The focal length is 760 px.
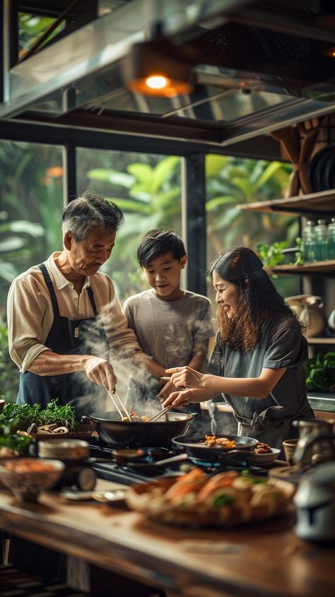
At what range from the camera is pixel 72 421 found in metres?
2.94

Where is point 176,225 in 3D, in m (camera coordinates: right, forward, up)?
(0.11, 9.33, 0.89)

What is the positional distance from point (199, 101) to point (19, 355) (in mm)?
1323

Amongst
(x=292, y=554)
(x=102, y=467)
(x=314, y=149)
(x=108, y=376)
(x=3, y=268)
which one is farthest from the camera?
(x=3, y=268)

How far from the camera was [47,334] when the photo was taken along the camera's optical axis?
134 inches

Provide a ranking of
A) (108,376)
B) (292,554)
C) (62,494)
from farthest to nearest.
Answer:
(108,376) > (62,494) > (292,554)

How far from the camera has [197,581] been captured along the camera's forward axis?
1.43m

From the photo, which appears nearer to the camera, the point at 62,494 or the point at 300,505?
the point at 300,505

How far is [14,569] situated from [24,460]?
0.61 m

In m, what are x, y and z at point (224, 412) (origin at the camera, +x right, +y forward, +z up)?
(0.35, 4.63, -0.69)

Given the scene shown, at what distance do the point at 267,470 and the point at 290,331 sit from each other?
0.93 m

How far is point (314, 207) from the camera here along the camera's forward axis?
493 cm

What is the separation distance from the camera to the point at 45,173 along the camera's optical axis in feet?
28.4

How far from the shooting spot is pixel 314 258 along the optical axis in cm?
473

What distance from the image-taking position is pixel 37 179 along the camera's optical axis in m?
8.66

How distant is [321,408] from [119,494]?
8.18 ft

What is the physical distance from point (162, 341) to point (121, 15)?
1.99m

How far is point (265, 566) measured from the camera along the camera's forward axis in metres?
1.47

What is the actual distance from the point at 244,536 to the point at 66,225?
2.05 meters

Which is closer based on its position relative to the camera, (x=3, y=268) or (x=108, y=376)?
(x=108, y=376)

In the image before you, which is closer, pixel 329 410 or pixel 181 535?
pixel 181 535

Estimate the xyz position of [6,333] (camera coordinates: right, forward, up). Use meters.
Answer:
(-1.22, 5.76, -0.27)

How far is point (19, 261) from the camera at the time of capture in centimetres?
832
